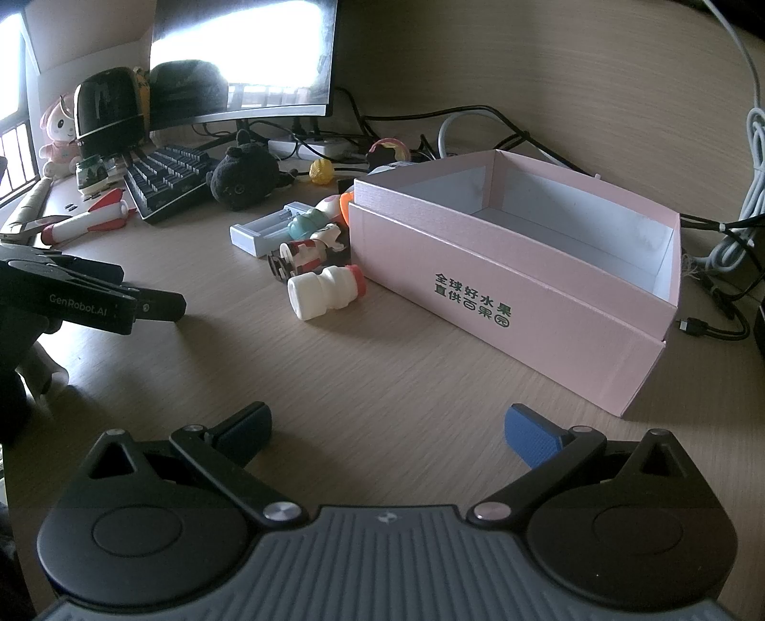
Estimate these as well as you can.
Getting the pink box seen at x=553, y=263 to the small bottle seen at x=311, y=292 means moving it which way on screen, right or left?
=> Left
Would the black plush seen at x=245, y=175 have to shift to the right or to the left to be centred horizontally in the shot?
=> Right
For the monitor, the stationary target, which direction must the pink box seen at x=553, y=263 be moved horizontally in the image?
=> Left
